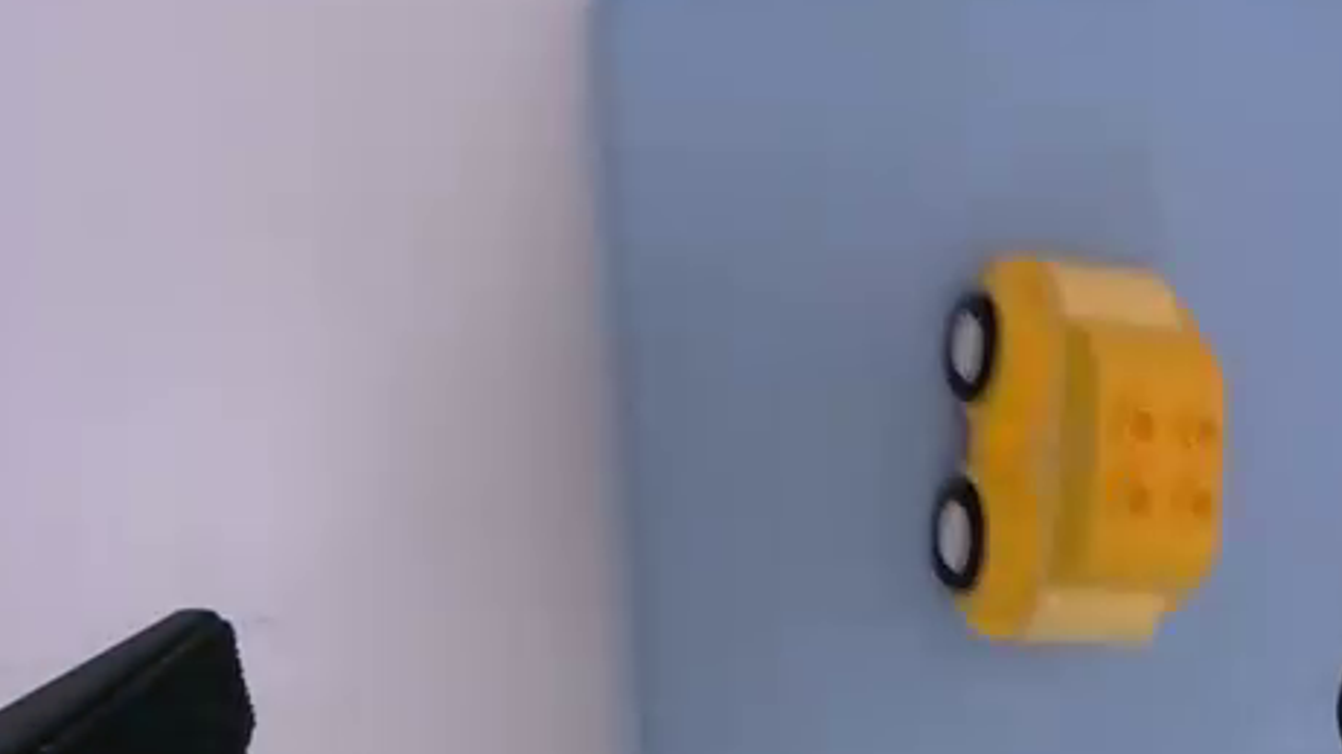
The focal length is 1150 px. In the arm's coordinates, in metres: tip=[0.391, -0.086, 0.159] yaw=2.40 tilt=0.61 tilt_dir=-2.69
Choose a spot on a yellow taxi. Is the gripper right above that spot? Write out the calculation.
Yellow taxi: pixel (1107, 458)
Where the gripper would land: (600, 477)
Error right in the image ≈ 0.107 m
Error up in the image ≈ 0.006 m
Image right, in the arm's axes = (cos(yaw), sin(yaw)) = (cos(2.40), sin(2.40)) = (-0.737, 0.675)
Image up, in the arm's axes = (-sin(yaw), cos(yaw)) = (-0.675, -0.737)
Move = error right × image right + error up × image up = 0.107 × (-0.737, 0.675) + 0.006 × (-0.675, -0.737) = (-0.083, 0.068) m
Goal = tip + move = (0.391, -0.086) + (-0.083, 0.068) = (0.308, -0.018) m
Length of the move = √((-0.083)² + 0.068²) = 0.107 m
Lined up (within 0.02 m)? 0.107 ≥ 0.02, so no
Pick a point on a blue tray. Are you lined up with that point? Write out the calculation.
Blue tray: pixel (796, 123)
Where the gripper would land: (600, 477)
Error right in the image ≈ 0.051 m
Error up in the image ≈ 0.092 m
Image right, in the arm's axes = (cos(yaw), sin(yaw)) = (cos(2.40), sin(2.40)) = (-0.737, 0.675)
Image up, in the arm's axes = (-sin(yaw), cos(yaw)) = (-0.675, -0.737)
Move = error right × image right + error up × image up = 0.051 × (-0.737, 0.675) + 0.092 × (-0.675, -0.737) = (-0.100, -0.033) m
Goal = tip + move = (0.391, -0.086) + (-0.100, -0.033) = (0.291, -0.119) m
Length of the move = √((-0.100)² + (-0.033)²) = 0.105 m
Lined up (within 0.02 m)? 0.105 ≥ 0.02, so no
